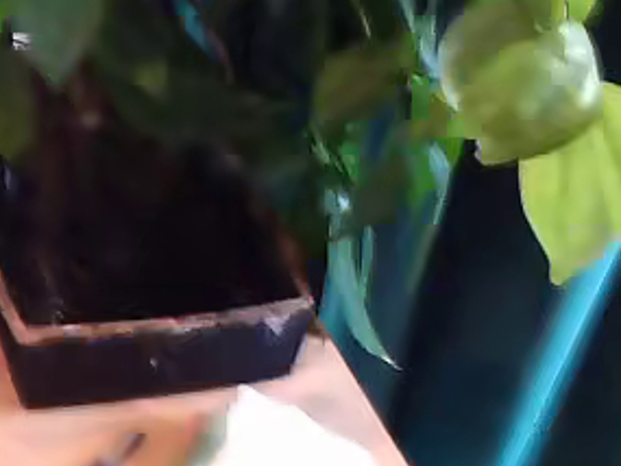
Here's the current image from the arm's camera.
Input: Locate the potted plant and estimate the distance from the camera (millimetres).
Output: column 144, row 90, 329 mm
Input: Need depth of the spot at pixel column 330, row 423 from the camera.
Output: Around 394 mm
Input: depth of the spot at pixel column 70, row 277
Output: Around 409 mm
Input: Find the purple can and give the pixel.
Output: This image doesn't seem to have a purple can in it.
